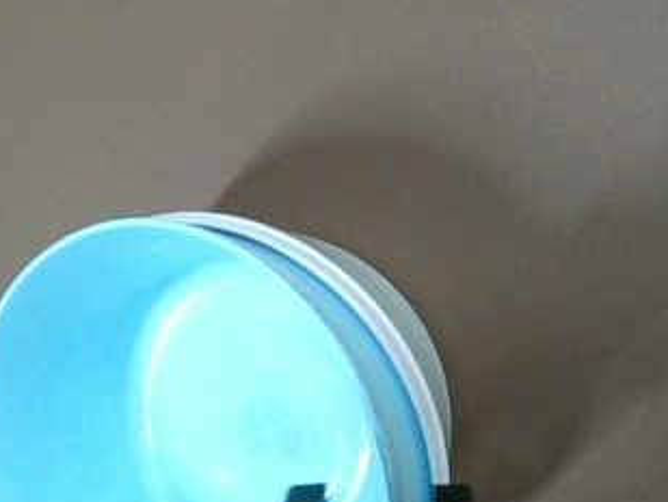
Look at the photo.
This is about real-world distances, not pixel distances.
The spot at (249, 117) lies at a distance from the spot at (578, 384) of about 0.112 metres.
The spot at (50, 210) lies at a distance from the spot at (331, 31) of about 0.106 metres.
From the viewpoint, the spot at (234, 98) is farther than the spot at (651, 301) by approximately 0.038 metres.
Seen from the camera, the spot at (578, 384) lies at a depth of 0.204 metres.
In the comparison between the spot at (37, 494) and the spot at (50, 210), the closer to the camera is the spot at (37, 494).
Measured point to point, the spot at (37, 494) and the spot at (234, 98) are 0.112 metres apart.
